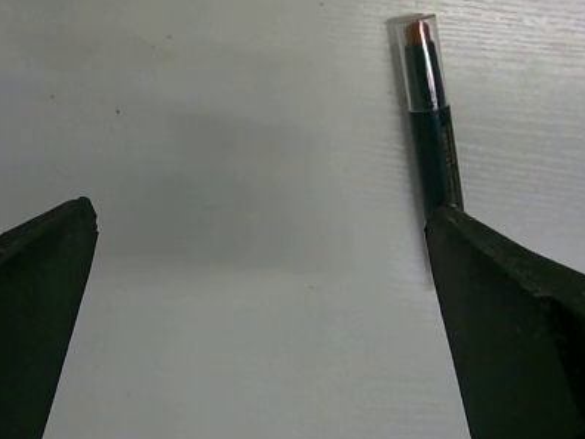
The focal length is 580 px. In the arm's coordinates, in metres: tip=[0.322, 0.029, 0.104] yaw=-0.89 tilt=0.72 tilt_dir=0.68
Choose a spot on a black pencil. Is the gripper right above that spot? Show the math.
Black pencil: pixel (429, 133)
Where the gripper would land: (268, 150)
Error right in the image ≈ 0.065 m
Error up in the image ≈ 0.008 m
Image right, in the arm's axes = (cos(yaw), sin(yaw)) = (cos(-0.89), sin(-0.89)) = (0.629, -0.777)
Image up, in the arm's axes = (-sin(yaw), cos(yaw)) = (0.777, 0.629)
Move = error right · image right + error up · image up = 0.065 · (0.629, -0.777) + 0.008 · (0.777, 0.629) = (0.047, -0.045) m
Target = tip + move = (0.322, 0.029) + (0.047, -0.045) = (0.369, -0.016) m
Length of the move = √(0.047² + (-0.045)²) = 0.065 m
Lined up (within 0.02 m)? 0.065 ≥ 0.02, so no
